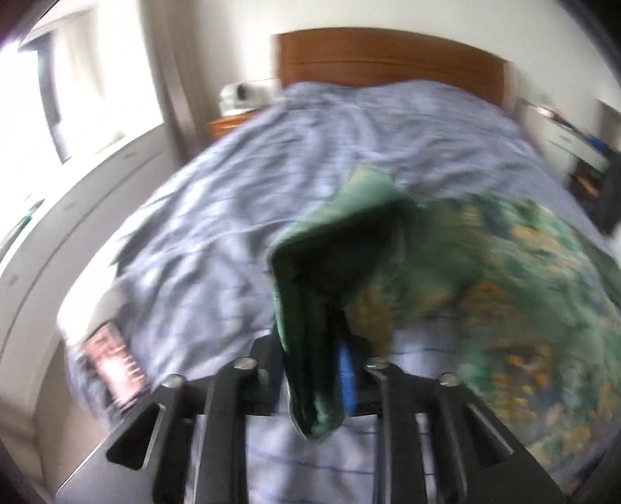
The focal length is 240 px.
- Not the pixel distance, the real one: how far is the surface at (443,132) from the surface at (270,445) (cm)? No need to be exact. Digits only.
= 124
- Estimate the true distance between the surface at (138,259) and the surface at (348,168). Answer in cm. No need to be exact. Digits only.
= 56
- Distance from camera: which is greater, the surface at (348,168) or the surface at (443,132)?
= surface at (443,132)
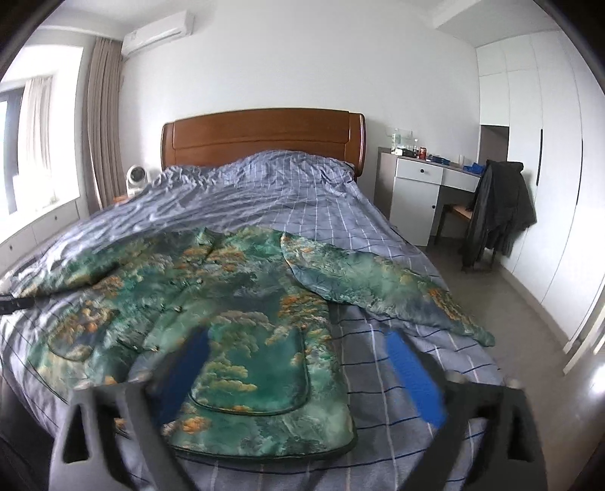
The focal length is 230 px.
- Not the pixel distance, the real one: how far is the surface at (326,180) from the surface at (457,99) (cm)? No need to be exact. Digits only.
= 180
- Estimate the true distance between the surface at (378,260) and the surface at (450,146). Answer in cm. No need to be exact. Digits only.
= 215
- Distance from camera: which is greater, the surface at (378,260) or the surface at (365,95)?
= surface at (365,95)
